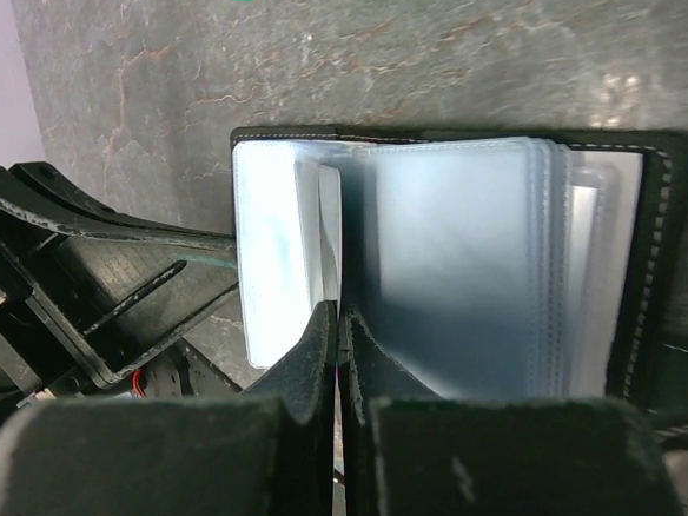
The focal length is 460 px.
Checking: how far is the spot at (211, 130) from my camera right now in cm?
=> 22.3
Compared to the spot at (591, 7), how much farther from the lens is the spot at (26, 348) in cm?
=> 8.2
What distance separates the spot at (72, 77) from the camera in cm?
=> 36.6
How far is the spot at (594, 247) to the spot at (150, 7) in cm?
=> 24.5
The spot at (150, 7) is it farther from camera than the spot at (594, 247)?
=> yes
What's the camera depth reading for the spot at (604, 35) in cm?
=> 9.5
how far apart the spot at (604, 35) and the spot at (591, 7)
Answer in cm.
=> 0.7
